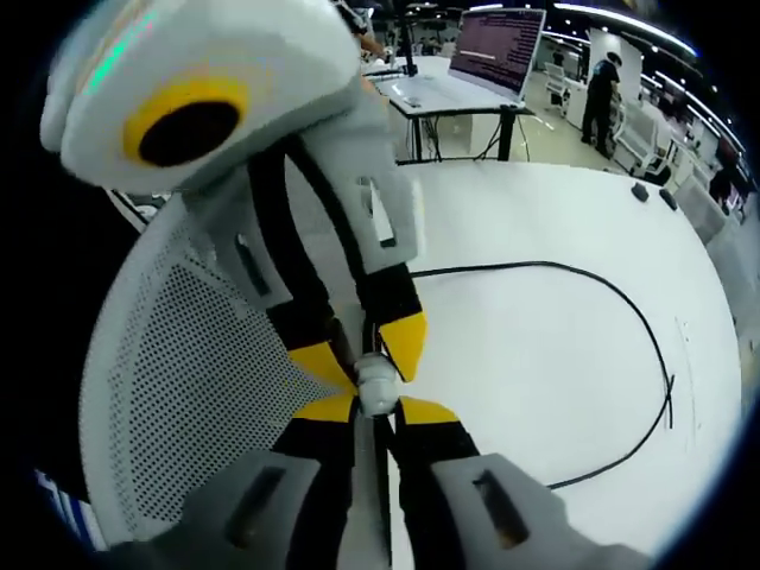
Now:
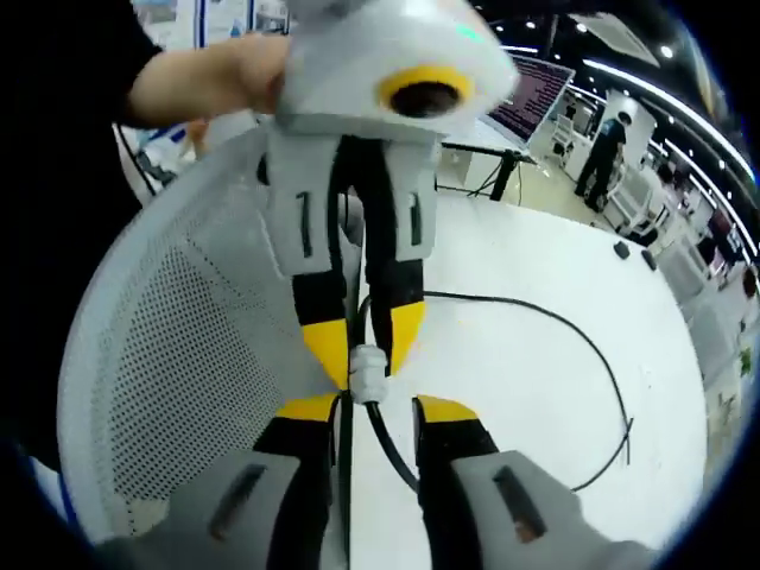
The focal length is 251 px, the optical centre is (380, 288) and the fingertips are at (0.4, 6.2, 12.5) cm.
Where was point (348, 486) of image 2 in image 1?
[386, 478]
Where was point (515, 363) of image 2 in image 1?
[549, 330]
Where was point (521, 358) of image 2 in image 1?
[554, 323]
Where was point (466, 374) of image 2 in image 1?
[497, 350]
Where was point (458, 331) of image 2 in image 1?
[484, 304]
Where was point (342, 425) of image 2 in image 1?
[370, 421]
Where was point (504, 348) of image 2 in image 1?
[534, 315]
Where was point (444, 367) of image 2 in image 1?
[473, 344]
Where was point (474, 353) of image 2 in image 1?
[504, 325]
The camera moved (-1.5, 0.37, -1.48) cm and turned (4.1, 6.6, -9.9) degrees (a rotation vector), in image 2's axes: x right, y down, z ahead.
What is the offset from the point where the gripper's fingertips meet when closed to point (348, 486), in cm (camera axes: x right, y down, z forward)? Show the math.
Same point in image 1: (386, 478)
Lens distortion: too large to triangulate
Depth ≈ 19.8 cm
Right of the camera ≈ -3.3 cm
Down from the camera ≈ 20.4 cm
From the fingertips = (right, down, depth) − fingertips = (-3.3, 20.4, 19.8) − (0.4, 6.2, 12.5) = (-3.7, 14.2, 7.3) cm
If I closed now, would that point be between the fingertips? no
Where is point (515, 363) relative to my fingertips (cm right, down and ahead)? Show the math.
Same point in image 1: (549, 330)
Lens distortion: too large to triangulate
Depth ≈ 29.1 cm
Right of the camera ≈ 18.2 cm
Down from the camera ≈ 10.2 cm
From the fingertips = (right, down, depth) − fingertips = (18.2, 10.2, 29.1) − (0.4, 6.2, 12.5) = (17.8, 4.0, 16.6) cm
If I closed now, would that point be between the fingertips? no
